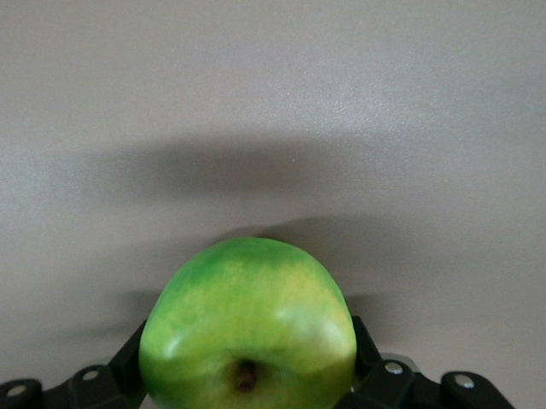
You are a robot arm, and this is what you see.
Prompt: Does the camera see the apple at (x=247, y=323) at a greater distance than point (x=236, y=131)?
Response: No.

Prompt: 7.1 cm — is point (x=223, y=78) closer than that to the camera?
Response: No.

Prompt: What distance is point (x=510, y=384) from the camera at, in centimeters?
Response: Around 17.5 cm.

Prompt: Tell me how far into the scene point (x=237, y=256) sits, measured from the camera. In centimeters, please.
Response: Around 11.9 cm.

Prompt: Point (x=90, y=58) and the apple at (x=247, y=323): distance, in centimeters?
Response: Around 14.6 cm.

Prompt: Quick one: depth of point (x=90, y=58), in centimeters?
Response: Around 15.9 cm.

